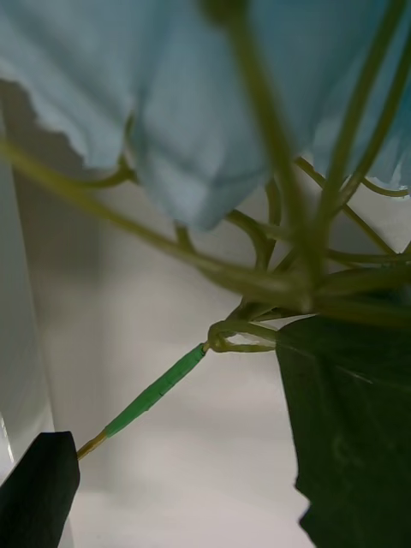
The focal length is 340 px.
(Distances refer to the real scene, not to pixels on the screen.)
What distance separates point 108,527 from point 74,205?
21.6 cm

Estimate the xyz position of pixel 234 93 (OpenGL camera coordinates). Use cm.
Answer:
(0.8, 4.5, -8.2)

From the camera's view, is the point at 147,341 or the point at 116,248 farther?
the point at 147,341

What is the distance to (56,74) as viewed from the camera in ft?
0.265

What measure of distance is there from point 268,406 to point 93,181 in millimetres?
116

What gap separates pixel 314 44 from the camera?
0.247 feet

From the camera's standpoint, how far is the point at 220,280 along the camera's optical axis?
0.116 m

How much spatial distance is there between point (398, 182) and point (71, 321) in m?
0.120

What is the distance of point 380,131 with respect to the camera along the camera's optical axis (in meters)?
0.085

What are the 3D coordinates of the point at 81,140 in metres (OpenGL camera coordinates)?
(-0.032, 0.037, -0.091)

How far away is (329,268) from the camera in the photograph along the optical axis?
4.20 inches

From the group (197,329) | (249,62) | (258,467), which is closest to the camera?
(249,62)

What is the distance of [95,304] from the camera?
0.407 ft

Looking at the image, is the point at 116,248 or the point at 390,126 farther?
the point at 116,248

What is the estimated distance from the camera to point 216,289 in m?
0.118

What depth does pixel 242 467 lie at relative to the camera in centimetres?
17.3

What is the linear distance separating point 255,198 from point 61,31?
0.208ft

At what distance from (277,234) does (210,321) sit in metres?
0.042

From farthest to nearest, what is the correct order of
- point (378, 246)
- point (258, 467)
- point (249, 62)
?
1. point (258, 467)
2. point (378, 246)
3. point (249, 62)

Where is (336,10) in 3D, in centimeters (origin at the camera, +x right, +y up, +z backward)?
(3.0, 5.8, -7.2)

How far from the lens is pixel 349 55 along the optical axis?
0.252ft

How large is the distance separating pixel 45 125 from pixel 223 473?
0.178m

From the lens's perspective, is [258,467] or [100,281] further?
[258,467]
